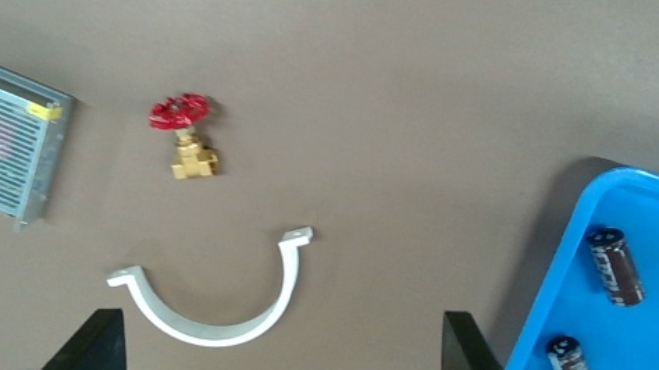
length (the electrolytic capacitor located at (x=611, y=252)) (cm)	6.5
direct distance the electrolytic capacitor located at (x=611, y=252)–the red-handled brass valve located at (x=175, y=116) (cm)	37.8
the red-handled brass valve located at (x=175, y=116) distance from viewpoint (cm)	44.8
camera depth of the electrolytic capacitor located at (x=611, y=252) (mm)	444
